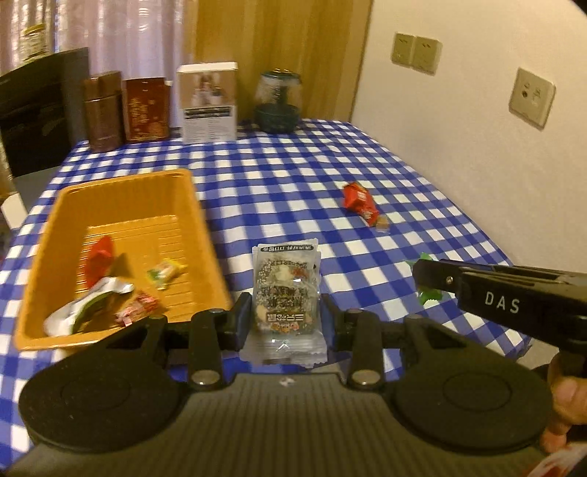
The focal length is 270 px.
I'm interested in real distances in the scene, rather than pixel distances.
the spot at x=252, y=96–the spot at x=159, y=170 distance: 37.0cm
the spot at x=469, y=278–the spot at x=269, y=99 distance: 64.9cm
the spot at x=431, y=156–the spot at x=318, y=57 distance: 43.6cm
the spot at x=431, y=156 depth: 56.3cm
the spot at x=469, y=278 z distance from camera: 11.5cm
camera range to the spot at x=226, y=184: 48.0cm
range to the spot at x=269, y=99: 63.8cm
